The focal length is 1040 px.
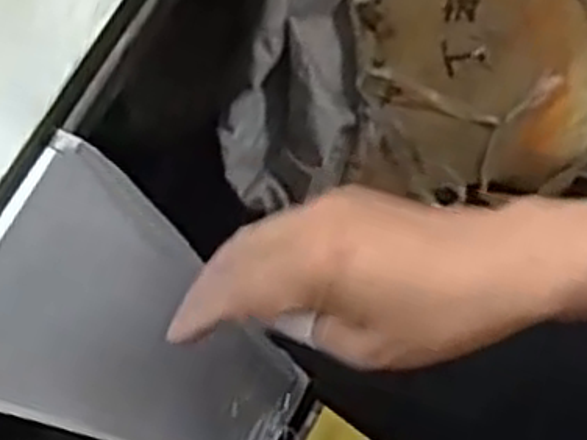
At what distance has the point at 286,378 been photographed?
1.646 feet

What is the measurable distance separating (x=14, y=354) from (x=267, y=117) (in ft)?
1.458

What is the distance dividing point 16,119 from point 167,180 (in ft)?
2.080

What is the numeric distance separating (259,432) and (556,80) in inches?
20.59

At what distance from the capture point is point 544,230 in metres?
0.387

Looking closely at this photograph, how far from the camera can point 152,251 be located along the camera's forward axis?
45.6 cm

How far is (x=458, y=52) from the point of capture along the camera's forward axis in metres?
0.919

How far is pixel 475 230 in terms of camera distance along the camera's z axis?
15.12 inches

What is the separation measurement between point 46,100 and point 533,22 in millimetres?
621

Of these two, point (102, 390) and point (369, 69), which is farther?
point (369, 69)

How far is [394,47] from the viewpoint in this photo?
0.895 metres

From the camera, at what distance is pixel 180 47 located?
0.975 meters

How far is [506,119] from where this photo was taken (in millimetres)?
883

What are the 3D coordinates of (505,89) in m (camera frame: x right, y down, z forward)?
(0.184, -0.113, 0.915)

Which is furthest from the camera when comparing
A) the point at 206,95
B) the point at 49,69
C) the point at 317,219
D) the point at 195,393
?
the point at 206,95

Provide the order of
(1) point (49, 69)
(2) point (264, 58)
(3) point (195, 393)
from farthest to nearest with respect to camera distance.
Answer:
(2) point (264, 58) > (3) point (195, 393) > (1) point (49, 69)

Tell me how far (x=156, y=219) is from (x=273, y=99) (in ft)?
1.378

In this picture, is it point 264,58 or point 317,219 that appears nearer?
point 317,219

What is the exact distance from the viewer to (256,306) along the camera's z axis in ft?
1.289

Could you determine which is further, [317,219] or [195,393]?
[195,393]

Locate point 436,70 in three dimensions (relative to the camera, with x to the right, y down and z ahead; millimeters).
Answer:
(123, -128, 908)

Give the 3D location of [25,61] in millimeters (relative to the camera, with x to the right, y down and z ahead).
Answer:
(-113, -67, 441)

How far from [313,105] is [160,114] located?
25.0 cm
